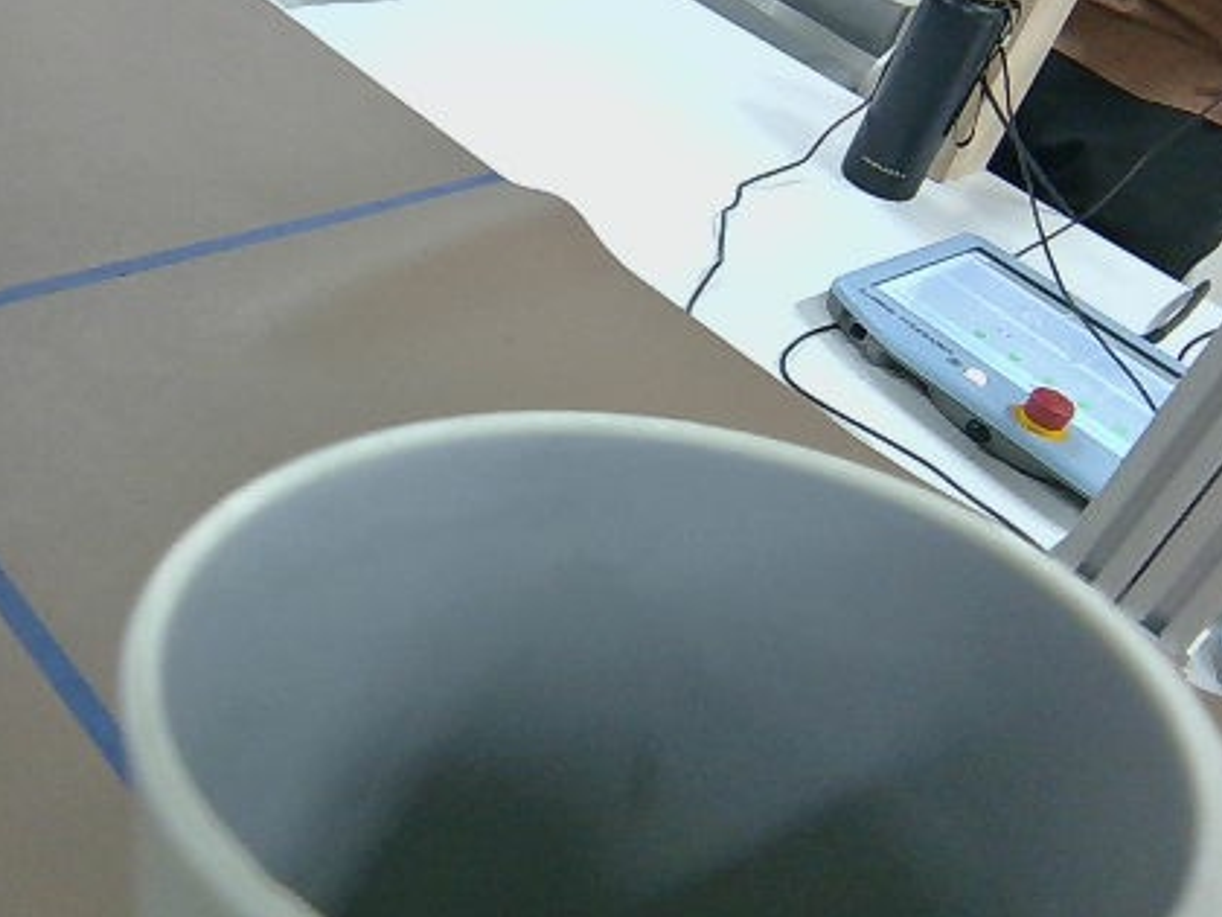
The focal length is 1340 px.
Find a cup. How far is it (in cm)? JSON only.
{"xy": [525, 708], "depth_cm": 14.1}
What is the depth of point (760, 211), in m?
1.10
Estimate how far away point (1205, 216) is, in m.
1.46
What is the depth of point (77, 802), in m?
0.40
